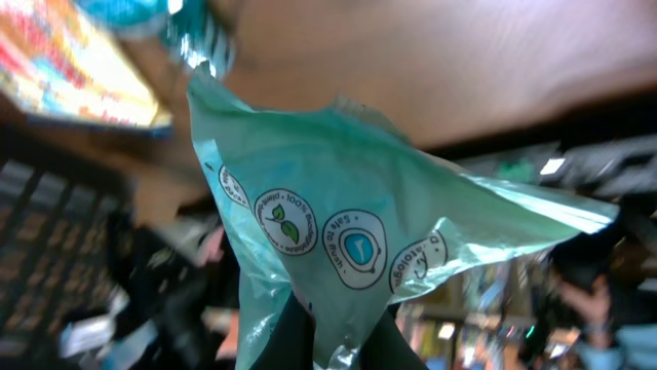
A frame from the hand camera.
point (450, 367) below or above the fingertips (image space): Below.
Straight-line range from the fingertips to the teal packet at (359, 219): 0.036 m.
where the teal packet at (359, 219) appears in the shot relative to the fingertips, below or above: Above.
